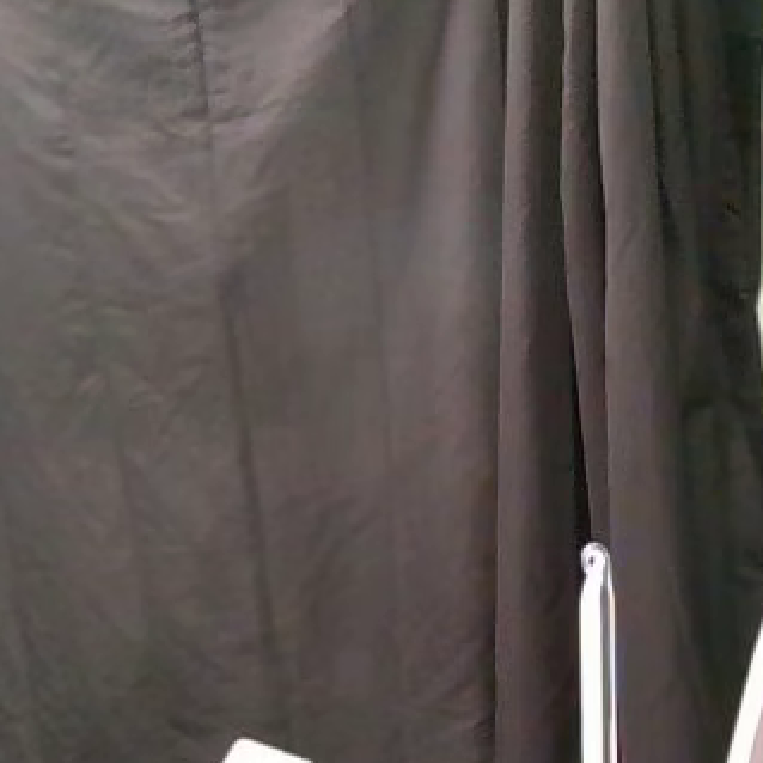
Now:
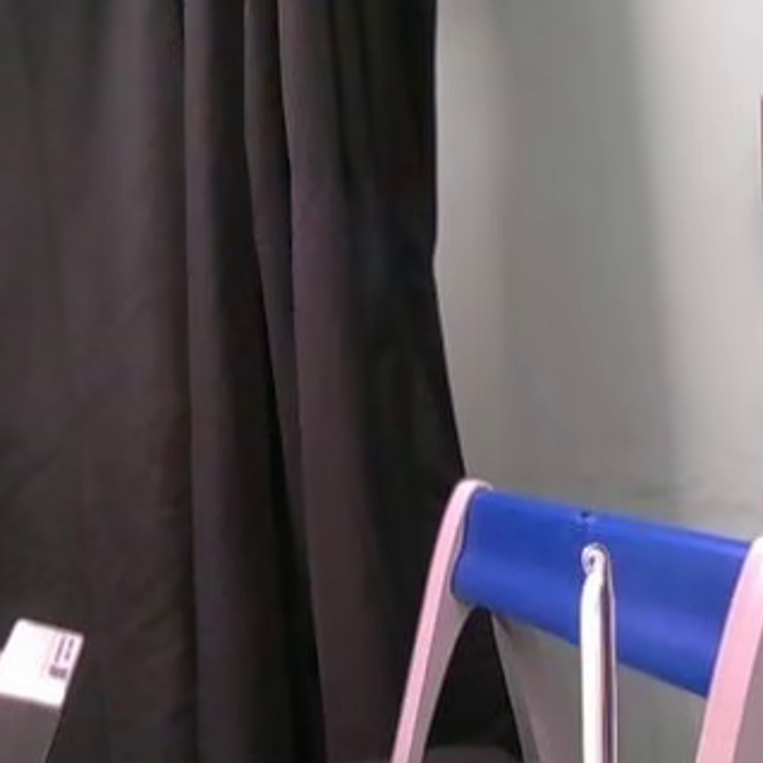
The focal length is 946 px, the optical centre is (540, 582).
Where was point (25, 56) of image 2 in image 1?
[363, 140]
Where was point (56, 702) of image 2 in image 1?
out of view
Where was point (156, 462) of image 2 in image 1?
[464, 526]
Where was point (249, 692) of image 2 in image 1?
out of view
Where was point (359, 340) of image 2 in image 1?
[674, 394]
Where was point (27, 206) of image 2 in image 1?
[358, 280]
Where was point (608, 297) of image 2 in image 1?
out of view
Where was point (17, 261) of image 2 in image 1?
[347, 333]
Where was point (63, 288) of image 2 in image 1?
[386, 356]
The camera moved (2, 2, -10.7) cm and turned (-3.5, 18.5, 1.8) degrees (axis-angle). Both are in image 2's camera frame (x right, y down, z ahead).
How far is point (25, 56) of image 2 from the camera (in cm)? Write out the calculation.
Same point in image 1: (363, 140)
Lens distortion: too large to triangulate
Depth by eye ~ 108.7 cm
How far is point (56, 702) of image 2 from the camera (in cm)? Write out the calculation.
Same point in image 1: out of view, so can't triangulate
Depth by eye ~ 32.3 cm
